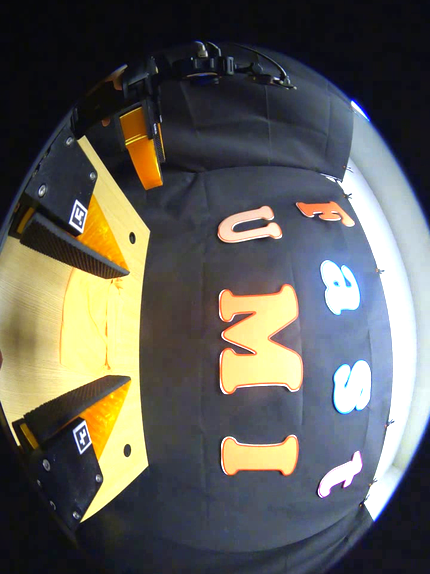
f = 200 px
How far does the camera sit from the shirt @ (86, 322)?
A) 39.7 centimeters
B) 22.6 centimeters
A

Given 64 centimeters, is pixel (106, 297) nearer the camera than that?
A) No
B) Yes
B

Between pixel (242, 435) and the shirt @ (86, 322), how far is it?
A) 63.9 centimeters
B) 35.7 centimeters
A

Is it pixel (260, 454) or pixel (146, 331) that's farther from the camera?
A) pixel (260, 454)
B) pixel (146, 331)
B

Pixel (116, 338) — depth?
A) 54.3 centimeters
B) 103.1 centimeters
A

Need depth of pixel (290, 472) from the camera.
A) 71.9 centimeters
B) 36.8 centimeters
B

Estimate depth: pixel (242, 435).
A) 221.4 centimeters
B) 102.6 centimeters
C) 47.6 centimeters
C

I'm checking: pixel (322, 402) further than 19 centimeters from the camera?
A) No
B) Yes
B

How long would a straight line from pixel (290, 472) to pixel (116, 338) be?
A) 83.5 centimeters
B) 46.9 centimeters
A

